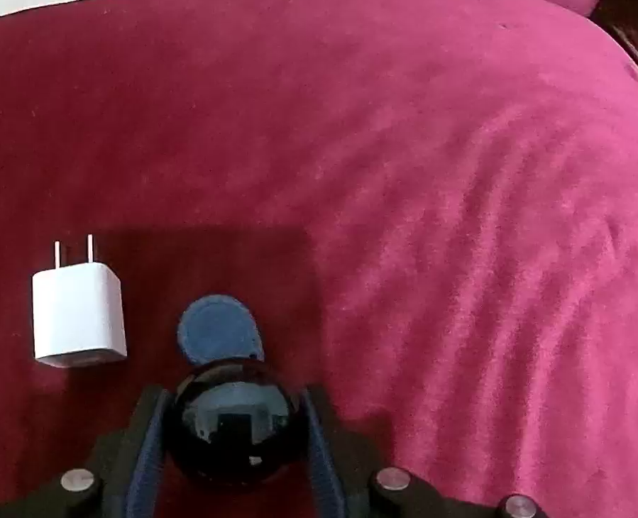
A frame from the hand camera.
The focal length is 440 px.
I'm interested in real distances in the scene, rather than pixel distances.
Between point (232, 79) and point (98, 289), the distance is 128 millimetres.
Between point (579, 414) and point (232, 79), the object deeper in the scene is point (232, 79).
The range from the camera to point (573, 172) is 226 millimetres.
